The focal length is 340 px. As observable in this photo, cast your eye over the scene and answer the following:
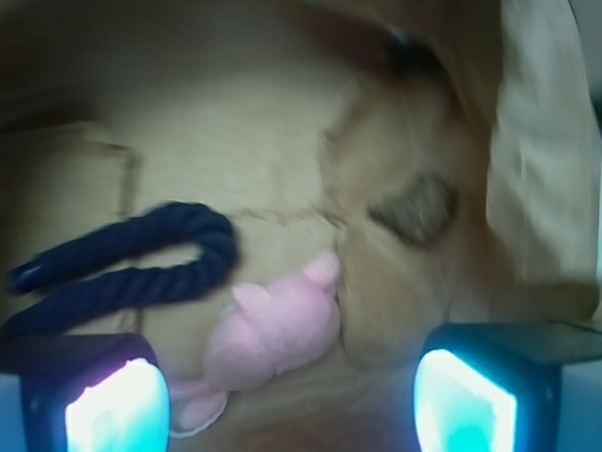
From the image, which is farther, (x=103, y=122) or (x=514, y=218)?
(x=103, y=122)

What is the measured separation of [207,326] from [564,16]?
17.2 cm

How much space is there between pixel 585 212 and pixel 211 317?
0.487ft

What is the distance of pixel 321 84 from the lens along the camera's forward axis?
0.589ft

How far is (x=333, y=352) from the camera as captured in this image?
168 millimetres

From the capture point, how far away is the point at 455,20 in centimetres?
11.2

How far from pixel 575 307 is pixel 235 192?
0.462ft

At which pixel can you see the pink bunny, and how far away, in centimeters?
(273, 331), 13.7 centimeters

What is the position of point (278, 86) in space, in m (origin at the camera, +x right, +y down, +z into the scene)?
(-0.012, -0.072, 0.177)

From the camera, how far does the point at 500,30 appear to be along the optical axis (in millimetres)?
89

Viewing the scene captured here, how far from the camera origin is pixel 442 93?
16.6 cm

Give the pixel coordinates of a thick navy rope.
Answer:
(123, 289)

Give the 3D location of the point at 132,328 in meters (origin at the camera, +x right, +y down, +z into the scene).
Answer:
(-0.081, 0.049, 0.156)

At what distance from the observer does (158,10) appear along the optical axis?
148 millimetres

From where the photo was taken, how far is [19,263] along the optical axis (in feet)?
0.507

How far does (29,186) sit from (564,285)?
0.219 metres

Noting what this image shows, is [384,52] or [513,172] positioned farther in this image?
[384,52]

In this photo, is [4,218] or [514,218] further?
[4,218]

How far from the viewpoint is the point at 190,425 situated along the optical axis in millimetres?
151
